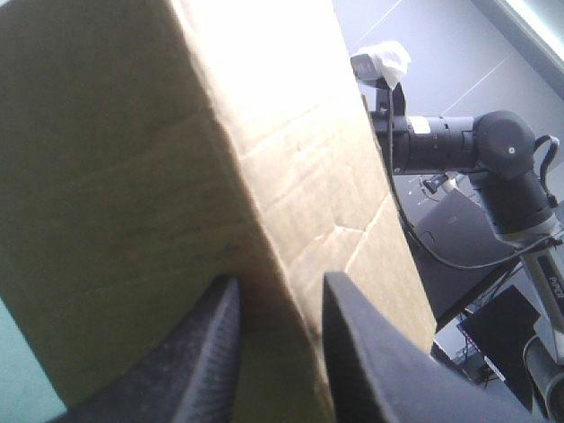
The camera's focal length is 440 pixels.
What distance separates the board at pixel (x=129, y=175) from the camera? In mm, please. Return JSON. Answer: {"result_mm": 112}
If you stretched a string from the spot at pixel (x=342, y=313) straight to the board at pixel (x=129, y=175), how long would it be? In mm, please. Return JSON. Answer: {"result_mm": 62}
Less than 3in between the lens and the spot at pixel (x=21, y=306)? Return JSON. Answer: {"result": false}
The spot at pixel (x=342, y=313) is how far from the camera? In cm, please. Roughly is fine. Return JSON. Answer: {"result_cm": 9}
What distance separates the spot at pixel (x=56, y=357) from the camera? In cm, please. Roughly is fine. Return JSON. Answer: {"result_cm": 14}
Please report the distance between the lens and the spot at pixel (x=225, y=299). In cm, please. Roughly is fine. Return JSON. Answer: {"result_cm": 10}
